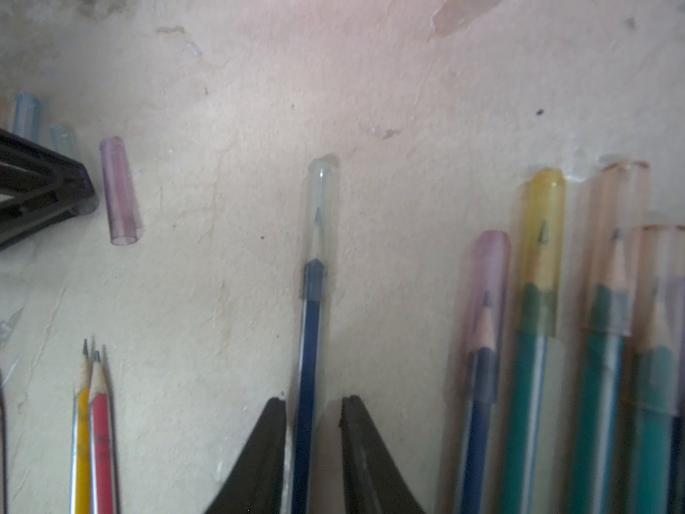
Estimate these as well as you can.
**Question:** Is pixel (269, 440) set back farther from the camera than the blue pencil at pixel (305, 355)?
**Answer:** Nope.

